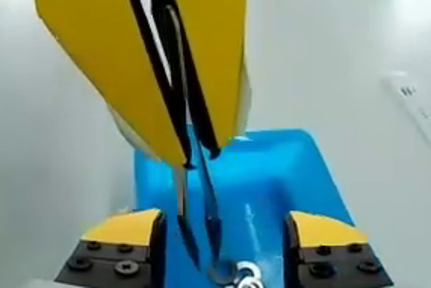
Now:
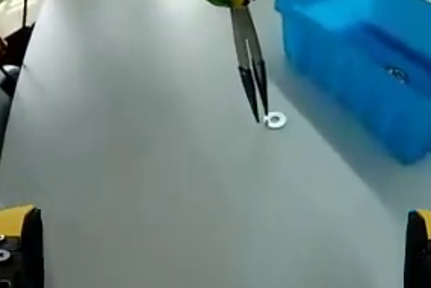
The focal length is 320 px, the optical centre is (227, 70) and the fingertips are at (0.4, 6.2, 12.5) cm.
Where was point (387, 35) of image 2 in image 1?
[293, 212]
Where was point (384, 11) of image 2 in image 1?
[298, 178]
